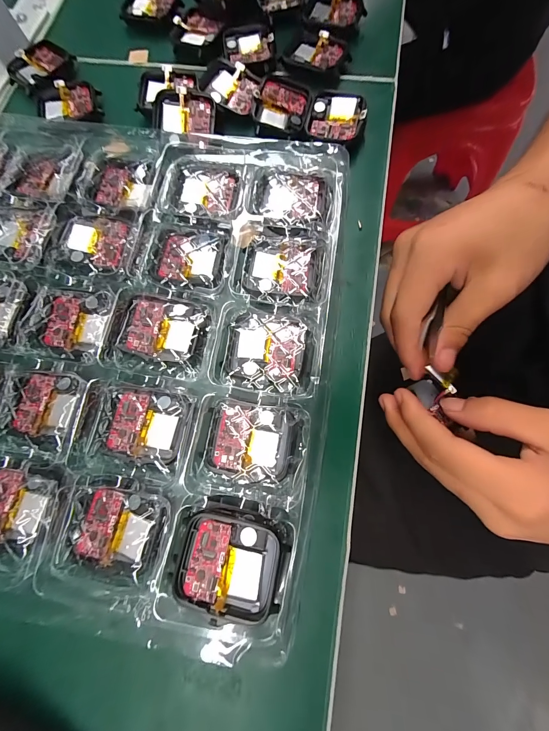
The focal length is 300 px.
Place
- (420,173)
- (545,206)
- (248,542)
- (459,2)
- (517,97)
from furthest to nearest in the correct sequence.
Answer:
(420,173) → (517,97) → (459,2) → (545,206) → (248,542)

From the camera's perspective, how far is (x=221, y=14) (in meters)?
0.232

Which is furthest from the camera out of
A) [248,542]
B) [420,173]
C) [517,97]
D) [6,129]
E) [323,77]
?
[420,173]

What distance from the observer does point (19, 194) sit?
196 mm

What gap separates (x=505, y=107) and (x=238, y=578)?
925 mm

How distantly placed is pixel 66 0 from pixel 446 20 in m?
0.517

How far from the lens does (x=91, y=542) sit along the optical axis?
0.145 metres

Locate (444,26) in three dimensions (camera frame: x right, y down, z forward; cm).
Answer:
(25.8, -51.5, 46.0)

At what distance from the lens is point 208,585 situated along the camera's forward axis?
128 millimetres

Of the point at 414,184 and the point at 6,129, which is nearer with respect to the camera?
the point at 6,129

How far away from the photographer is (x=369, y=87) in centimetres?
22.2

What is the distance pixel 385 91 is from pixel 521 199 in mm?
130

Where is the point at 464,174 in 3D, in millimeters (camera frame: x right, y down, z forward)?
(612, -613, 973)

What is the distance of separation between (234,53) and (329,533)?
332 millimetres

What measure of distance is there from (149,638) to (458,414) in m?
0.199

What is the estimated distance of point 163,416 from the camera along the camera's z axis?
0.528ft

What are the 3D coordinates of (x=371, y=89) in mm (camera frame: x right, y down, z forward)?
(71, -202, 221)

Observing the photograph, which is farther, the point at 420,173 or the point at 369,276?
the point at 420,173

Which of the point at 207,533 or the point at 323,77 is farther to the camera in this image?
the point at 323,77

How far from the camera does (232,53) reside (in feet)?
0.748

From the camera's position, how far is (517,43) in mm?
494

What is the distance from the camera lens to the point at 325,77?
0.715 ft

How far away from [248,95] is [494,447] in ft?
0.947
